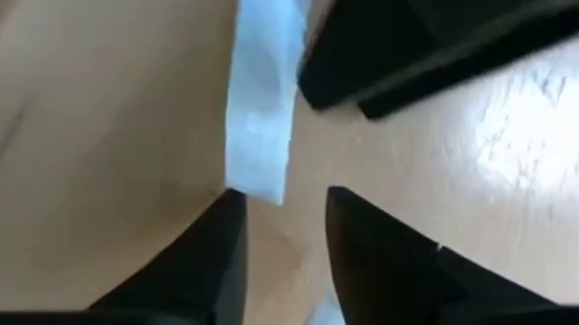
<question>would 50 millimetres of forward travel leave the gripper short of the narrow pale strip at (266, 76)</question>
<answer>No.</answer>
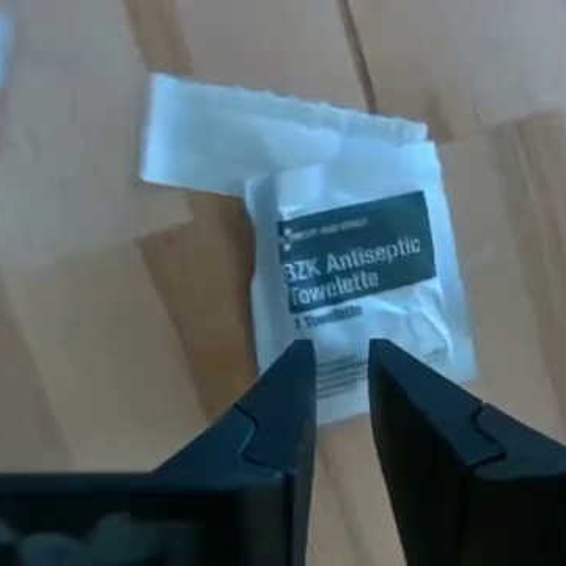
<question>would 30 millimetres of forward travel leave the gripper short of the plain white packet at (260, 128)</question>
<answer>No.</answer>
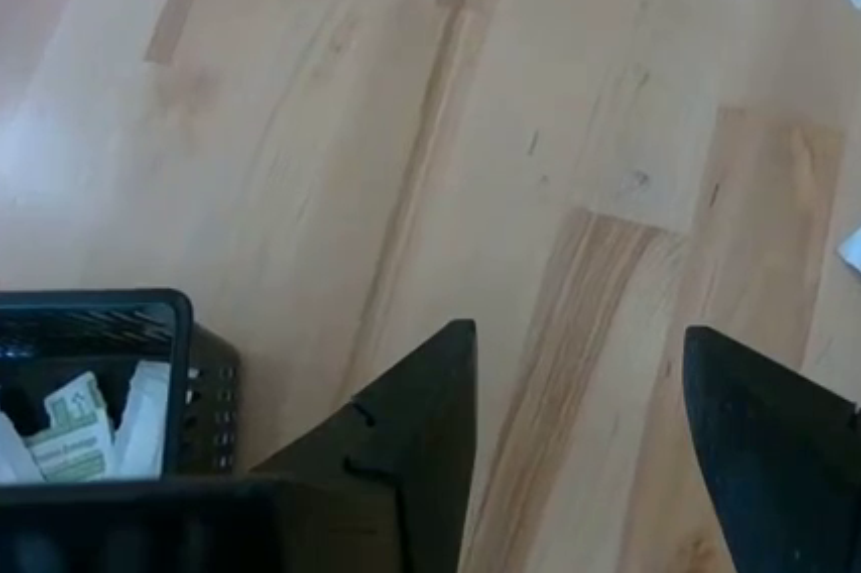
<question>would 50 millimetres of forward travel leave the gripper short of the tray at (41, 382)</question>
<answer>Yes.</answer>
